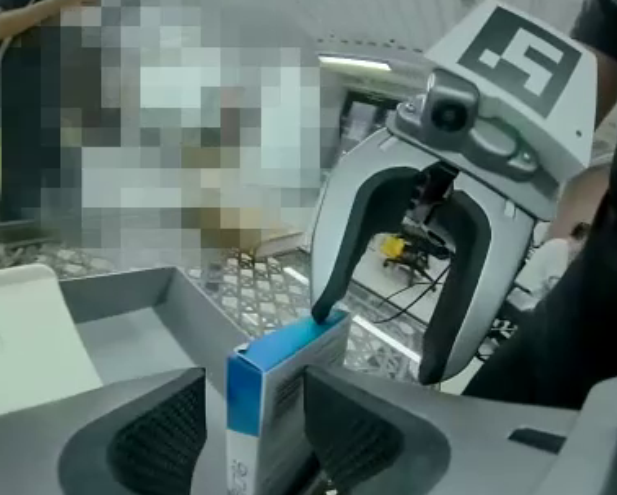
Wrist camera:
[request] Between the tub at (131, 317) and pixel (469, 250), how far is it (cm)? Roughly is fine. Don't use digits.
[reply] Twenty-nine centimetres.
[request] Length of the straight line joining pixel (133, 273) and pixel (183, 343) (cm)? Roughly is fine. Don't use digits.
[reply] Nine centimetres.
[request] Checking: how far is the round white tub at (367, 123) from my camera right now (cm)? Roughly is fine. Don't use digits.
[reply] Not in this picture.
